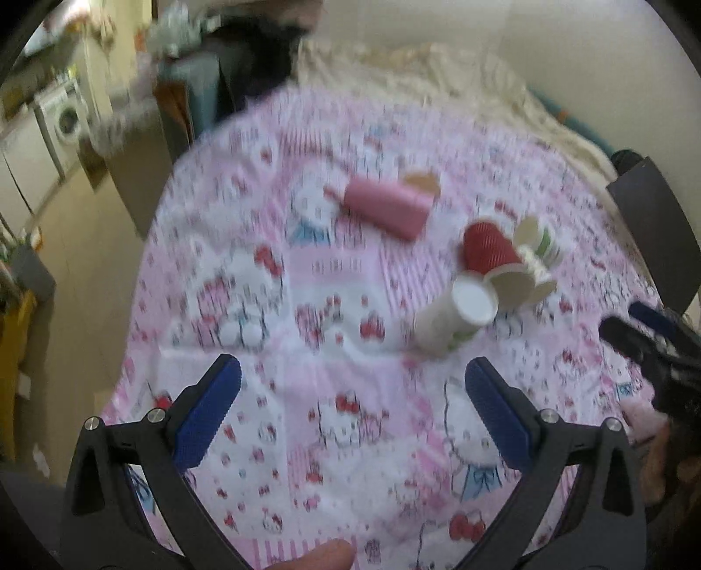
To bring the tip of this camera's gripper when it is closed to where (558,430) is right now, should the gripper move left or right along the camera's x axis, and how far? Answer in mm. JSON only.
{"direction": "right", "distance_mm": 60}

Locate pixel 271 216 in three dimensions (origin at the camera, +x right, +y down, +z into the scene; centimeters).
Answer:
(-10.7, -8.6, 34.1)

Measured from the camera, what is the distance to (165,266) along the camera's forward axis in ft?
0.93

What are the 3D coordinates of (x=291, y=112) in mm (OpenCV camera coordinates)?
(-132, -365, 494)

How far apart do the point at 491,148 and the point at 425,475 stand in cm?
74.9

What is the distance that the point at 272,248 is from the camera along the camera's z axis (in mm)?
316

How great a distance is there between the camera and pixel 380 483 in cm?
18.2

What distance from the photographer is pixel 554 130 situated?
0.77 m

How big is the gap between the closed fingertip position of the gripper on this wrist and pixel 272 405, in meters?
0.13

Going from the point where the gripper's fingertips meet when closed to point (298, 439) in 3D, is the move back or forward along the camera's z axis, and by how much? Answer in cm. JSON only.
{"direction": "forward", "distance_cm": 6.9}

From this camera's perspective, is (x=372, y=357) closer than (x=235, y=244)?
Yes

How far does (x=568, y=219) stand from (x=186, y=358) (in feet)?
2.53

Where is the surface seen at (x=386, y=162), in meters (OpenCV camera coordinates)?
(0.065, -0.229, 0.483)

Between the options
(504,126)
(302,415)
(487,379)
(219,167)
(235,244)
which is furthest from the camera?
(504,126)

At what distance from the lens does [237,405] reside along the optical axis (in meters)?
0.20

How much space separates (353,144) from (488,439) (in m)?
0.53

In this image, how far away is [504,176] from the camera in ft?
1.73

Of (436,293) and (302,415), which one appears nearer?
(302,415)

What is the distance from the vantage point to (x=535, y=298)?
318 mm

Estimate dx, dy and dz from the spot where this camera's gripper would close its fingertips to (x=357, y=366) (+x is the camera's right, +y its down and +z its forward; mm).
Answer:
(6, 49, 126)

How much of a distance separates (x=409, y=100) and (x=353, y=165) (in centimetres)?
58.9

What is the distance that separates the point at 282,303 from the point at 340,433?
5.74 inches

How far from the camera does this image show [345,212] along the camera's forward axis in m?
0.38

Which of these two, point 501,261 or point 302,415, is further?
point 501,261

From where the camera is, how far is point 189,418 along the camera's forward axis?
6.4 cm

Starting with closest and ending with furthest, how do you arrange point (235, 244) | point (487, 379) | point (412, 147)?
point (487, 379)
point (235, 244)
point (412, 147)

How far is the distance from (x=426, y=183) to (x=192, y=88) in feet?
1.35
